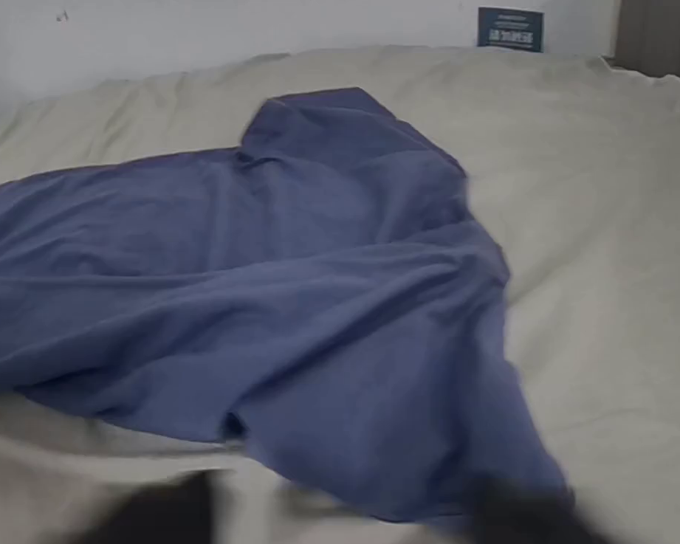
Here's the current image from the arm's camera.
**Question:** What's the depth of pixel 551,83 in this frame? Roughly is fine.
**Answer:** 0.60 m

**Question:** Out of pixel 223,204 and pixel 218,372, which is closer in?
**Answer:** Pixel 218,372

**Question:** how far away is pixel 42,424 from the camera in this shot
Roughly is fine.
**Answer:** 0.20 m

